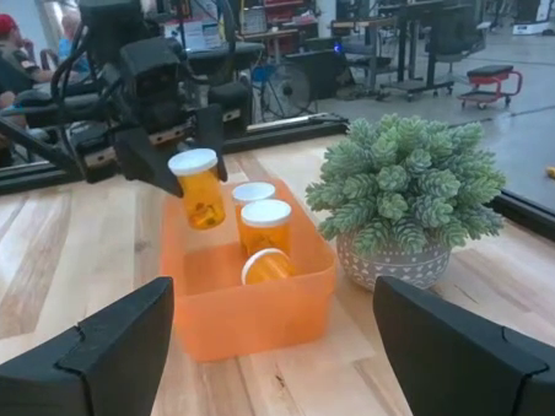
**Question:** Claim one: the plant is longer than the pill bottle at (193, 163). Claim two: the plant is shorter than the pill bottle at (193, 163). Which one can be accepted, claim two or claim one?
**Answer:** claim one

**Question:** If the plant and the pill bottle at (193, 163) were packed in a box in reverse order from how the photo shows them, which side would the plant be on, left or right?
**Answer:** left

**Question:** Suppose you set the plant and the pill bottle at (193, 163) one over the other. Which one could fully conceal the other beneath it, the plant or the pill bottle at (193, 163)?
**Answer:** the plant

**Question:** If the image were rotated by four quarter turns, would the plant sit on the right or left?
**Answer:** right

